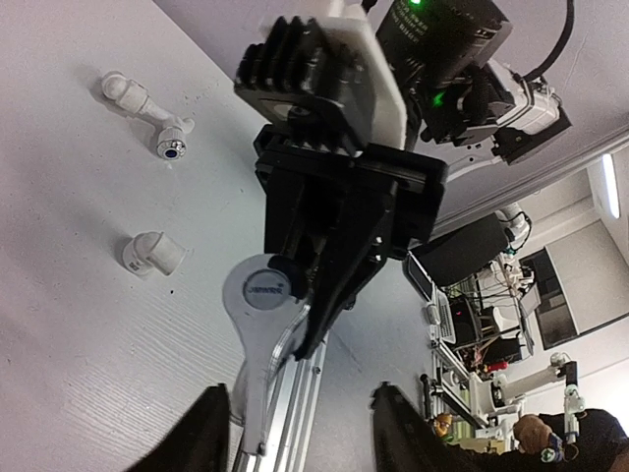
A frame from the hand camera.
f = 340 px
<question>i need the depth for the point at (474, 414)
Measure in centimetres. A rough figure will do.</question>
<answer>81 centimetres</answer>
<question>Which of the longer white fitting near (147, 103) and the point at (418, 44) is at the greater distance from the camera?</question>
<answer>the longer white fitting near (147, 103)</answer>
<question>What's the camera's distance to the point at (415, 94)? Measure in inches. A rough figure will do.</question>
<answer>7 inches</answer>
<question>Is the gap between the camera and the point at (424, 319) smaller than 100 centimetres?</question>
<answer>yep</answer>
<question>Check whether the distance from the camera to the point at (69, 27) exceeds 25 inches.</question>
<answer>nope</answer>
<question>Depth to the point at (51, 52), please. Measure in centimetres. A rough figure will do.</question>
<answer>31 centimetres</answer>
